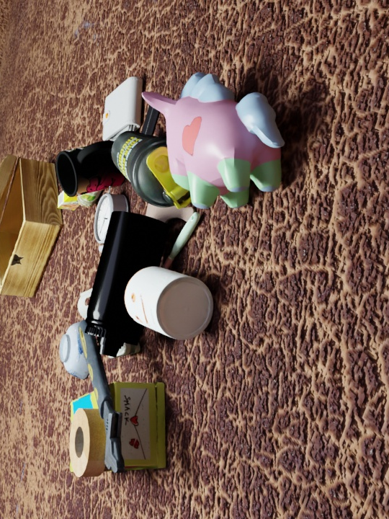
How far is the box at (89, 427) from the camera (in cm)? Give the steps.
Edges: (69, 429), (166, 429)
Real span across the view ≈ 14.5 cm
Span in pixels = 166 - 69 = 97 px
Focal length ≈ 660 px
Depth = focal length · real span / span in pixels = 660 · 14.5 / 97 = 98.7 cm
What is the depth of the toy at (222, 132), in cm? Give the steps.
Edges: (196, 72), (245, 204)
Real span across the view ≈ 16.2 cm
Span in pixels = √((245 - 196)² + (204 - 72)²) = 141 px
Depth = focal length · real span / span in pixels = 660 · 16.2 / 141 = 75.8 cm
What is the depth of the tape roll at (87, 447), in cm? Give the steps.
Edges: (85, 409), (88, 476)
Real span across the view ≈ 9.5 cm
Span in pixels = √((88 - 85)² + (476 - 409)²) = 67 px
Depth = focal length · real span / span in pixels = 660 · 9.5 / 67 = 93.6 cm
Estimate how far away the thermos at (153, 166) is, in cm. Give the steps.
Edges: (131, 131), (164, 207)
Real span across the view ≈ 12.1 cm
Span in pixels = √((164 - 131)² + (207 - 131)²) = 83 px
Depth = focal length · real span / span in pixels = 660 · 12.1 / 83 = 96.2 cm
